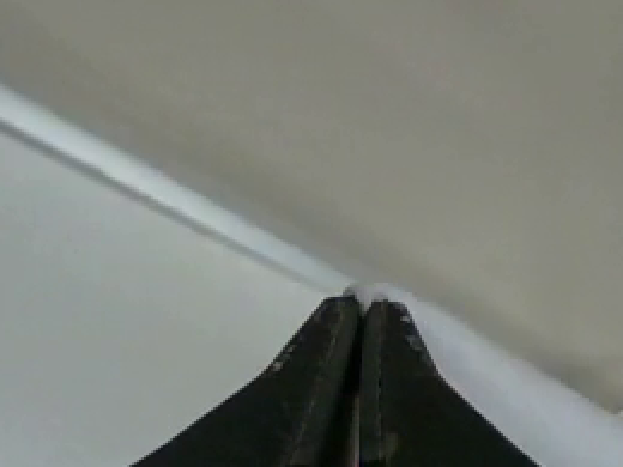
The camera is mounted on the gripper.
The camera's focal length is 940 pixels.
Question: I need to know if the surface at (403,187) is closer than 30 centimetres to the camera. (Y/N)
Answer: N

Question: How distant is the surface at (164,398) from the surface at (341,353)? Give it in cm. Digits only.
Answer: 43.3

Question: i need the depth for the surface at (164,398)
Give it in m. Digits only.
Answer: 0.534

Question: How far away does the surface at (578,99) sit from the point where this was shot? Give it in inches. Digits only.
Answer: 18.9

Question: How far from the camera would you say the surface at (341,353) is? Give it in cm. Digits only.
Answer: 11.7

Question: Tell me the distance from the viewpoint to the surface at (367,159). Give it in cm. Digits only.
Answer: 55.7

